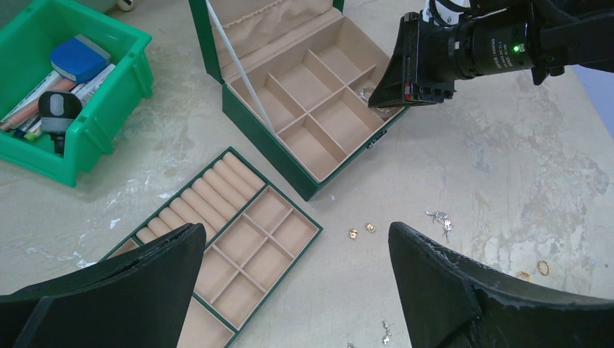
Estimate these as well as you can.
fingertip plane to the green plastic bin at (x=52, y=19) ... 28.1 centimeters
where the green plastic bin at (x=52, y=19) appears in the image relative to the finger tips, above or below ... Above
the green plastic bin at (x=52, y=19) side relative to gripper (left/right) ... Left
